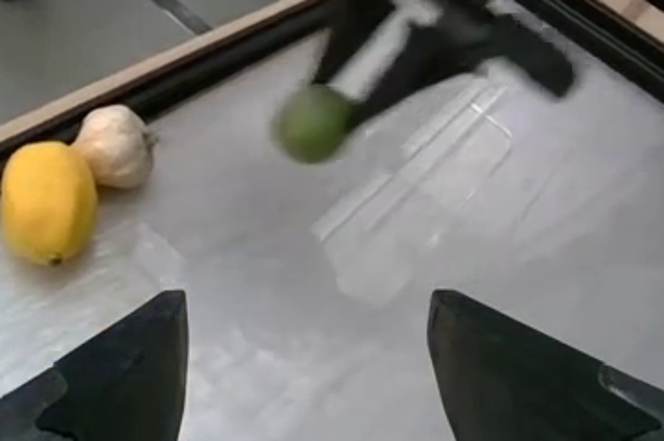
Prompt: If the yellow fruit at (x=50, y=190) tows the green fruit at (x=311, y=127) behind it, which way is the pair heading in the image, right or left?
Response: left

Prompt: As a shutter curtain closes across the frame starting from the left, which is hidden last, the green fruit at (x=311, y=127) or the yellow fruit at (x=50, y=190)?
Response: the green fruit

